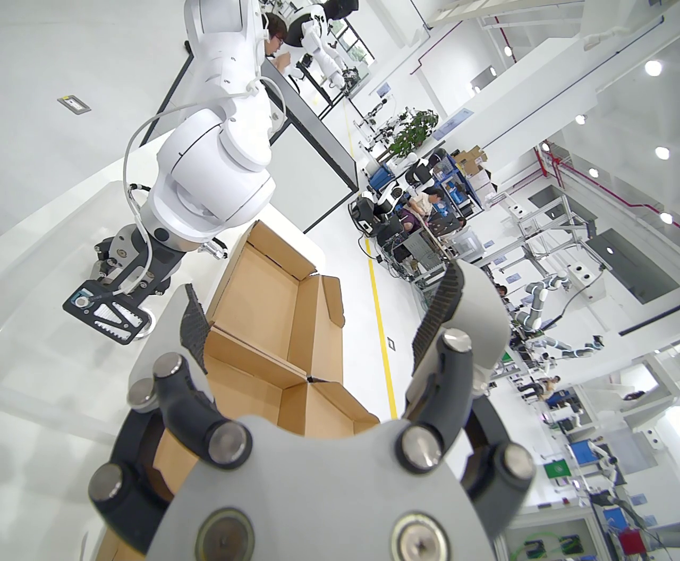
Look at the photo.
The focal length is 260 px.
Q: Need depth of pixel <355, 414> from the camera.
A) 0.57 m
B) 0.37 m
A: A) 0.57 m
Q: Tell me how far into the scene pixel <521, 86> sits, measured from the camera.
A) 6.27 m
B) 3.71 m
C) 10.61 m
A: B) 3.71 m
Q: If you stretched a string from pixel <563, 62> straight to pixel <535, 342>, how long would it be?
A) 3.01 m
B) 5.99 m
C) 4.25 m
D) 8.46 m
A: C) 4.25 m
